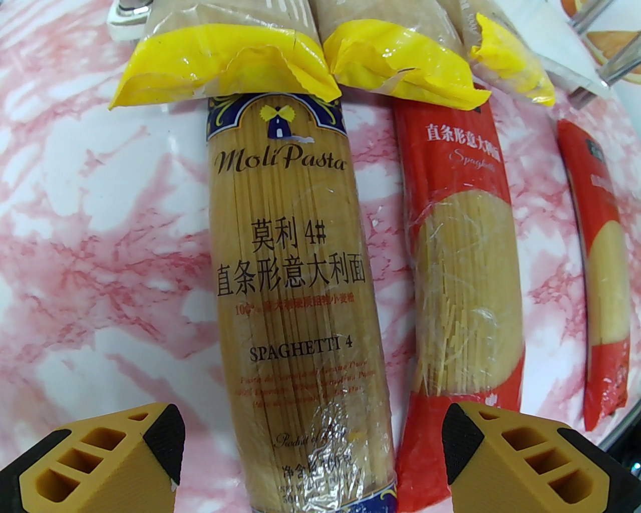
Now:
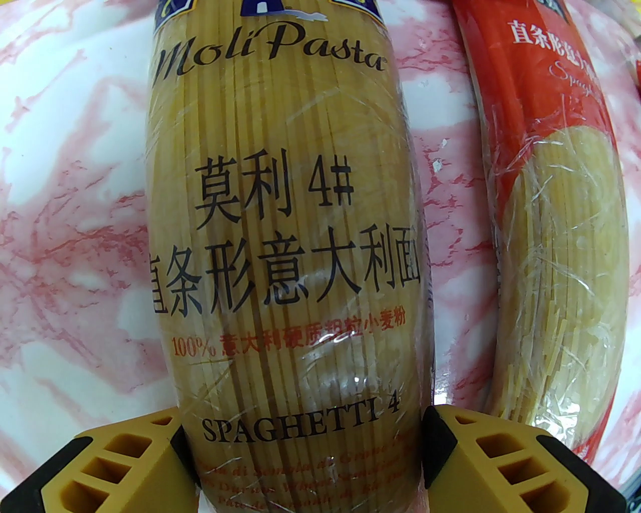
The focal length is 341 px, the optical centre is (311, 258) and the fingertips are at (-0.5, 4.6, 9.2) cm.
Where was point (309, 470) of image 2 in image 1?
[305, 377]
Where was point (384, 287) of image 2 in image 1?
[341, 282]
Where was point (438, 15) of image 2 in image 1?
[384, 119]
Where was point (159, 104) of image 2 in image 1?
[224, 185]
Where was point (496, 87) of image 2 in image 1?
[413, 172]
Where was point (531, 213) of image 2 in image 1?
[429, 246]
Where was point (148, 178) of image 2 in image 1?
[213, 225]
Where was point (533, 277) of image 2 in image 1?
[431, 281]
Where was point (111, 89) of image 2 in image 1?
[174, 163]
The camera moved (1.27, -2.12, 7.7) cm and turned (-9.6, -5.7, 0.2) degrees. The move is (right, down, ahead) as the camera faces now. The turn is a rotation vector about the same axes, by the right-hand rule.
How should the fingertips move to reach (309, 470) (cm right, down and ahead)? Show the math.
Same point in image 1: (305, 377)
Lens distortion: too large to triangulate
Depth by eye ~ 6.5 cm
Right of the camera ~ 0.0 cm
Down from the camera ~ 4.8 cm
From the fingertips = (right, down, depth) - fingertips = (0.0, 4.8, 6.5) - (-0.5, 4.6, 9.2) = (0.5, 0.2, -2.7) cm
Between the fingers? maybe
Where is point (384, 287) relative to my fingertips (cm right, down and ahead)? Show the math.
Same point in image 1: (341, 282)
Lens distortion: small
Corrected for the turn = (341, 282) rotated by (9.6, 5.7, -0.2) degrees = (376, 224)
Disparity in y = 224 - 287 = -63 px
Pixels from centre = 224 - 258 = -34 px
Depth = (focal length * move down - pixels from centre * move ahead) / disparity = (341 * (-2.12) - (-34) * 7.7) / (-63) = (-722.92 - (-261.8)) / (-63) = -461.12 / (-63) = 7.3 cm
Right of the camera = (x - centre x) * depth / focal length = (384 - 311) * 7.3 / 341 = 1.6 cm
Down from the camera = (y - centre y) * depth / focal length = (287 - 258) * 7.3 / 341 = 0.6 cm
From the fingertips = (right, down, depth) - fingertips = (1.6, 0.6, 7.3) - (-0.5, 4.6, 9.2) = (2.1, -4.0, -1.9) cm
Between the fingers? no
